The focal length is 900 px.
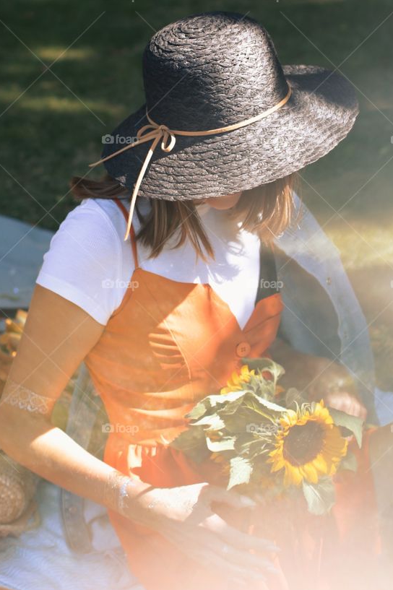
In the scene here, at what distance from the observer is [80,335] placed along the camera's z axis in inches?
92.8

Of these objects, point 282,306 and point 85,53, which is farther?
point 85,53

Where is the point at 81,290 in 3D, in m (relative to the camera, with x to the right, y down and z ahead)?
(-0.30, -0.01, 2.32)

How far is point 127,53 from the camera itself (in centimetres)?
636

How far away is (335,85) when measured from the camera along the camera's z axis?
259cm

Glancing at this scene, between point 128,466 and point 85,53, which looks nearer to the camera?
point 128,466

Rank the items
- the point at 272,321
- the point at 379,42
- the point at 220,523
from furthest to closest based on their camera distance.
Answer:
1. the point at 379,42
2. the point at 272,321
3. the point at 220,523

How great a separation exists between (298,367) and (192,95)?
3.45 feet

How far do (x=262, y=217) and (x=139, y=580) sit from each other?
1.16m

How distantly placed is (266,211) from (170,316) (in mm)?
394

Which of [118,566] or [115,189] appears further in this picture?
[118,566]

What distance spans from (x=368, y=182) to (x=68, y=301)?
9.36 ft

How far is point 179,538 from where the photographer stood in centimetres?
238

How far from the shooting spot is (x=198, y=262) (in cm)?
253

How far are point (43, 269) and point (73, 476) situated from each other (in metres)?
0.56

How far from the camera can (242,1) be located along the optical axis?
676 cm

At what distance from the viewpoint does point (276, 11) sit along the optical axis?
21.5 feet

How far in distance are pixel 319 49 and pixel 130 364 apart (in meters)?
4.15

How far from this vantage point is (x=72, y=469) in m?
2.41

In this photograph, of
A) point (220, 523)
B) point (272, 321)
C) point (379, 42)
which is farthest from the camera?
point (379, 42)

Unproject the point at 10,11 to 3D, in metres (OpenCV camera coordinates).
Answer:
(-1.45, -2.21, 6.92)

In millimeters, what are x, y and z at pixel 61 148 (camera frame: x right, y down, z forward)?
(-837, -911, 5557)

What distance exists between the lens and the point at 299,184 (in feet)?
8.72
